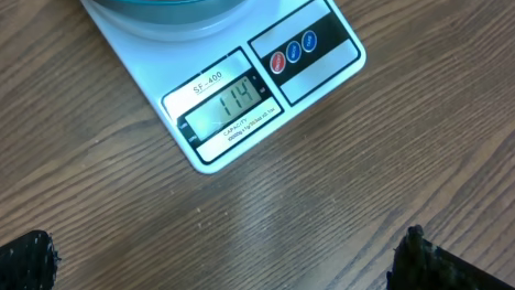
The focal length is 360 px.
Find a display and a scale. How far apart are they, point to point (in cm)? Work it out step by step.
Display: at (218, 113), depth ≈ 24.6 cm
Scale: at (232, 71), depth ≈ 24.8 cm
Difference in the image plane ≈ 3.1 cm
Depth difference = 24.8 - 24.6 = 0.2 cm
Distance = sqrt(difference in the image plane^2 + depth difference^2) = sqrt(3.1^2 + 0.2^2) = 3.1 cm
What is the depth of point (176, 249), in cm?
24.7
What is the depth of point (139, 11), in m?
0.186
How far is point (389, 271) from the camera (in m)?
0.256
